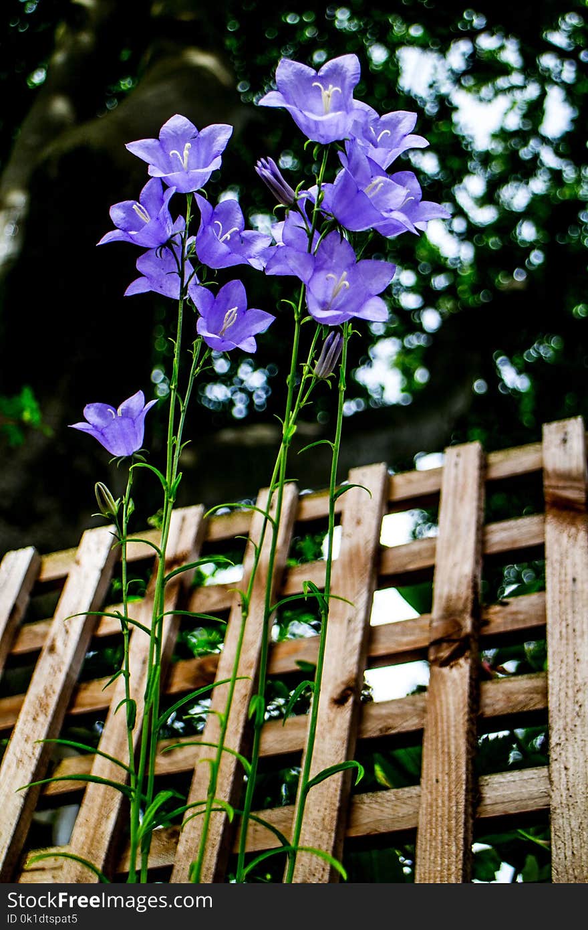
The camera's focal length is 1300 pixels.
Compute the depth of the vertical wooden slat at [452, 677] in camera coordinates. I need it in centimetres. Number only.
132.1
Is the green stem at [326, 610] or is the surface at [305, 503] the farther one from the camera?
surface at [305, 503]
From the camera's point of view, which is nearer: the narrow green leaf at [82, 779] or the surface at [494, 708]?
narrow green leaf at [82, 779]
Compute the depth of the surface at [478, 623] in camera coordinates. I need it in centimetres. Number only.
137.0
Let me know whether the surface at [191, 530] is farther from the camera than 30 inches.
yes
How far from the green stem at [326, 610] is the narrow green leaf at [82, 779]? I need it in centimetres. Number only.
21.0
